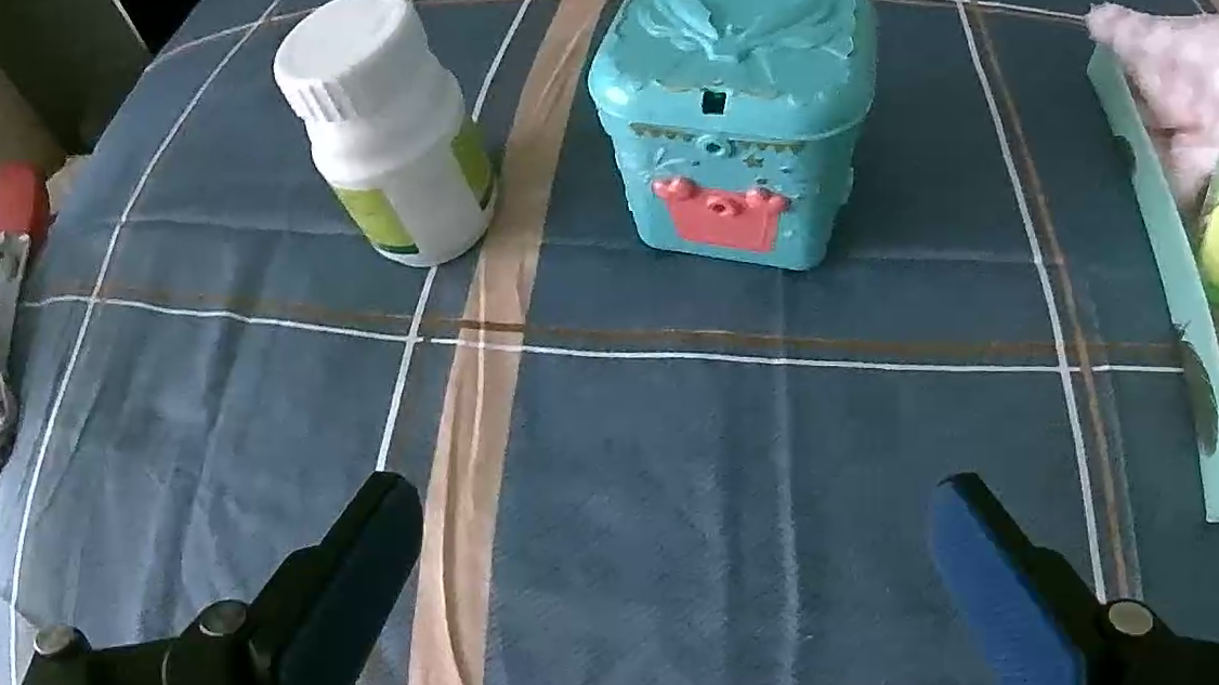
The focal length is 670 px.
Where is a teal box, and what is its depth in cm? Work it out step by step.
Pixel: (730, 73)
Edge pixels: (588, 82), (859, 125)
Size in pixels = sqrt((859 - 588)^2 + (125 - 82)^2) = 274 px
True size ≈ 7.6 cm
Distance from the camera = focal length * true size / size in pixels = 670 * 7.6 / 274 = 18.6 cm
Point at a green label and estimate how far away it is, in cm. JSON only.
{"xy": [369, 210], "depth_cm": 21.6}
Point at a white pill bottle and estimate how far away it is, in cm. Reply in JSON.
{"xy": [400, 150], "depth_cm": 19.9}
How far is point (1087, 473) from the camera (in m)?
0.183
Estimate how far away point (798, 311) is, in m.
0.224
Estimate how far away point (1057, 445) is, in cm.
18.9
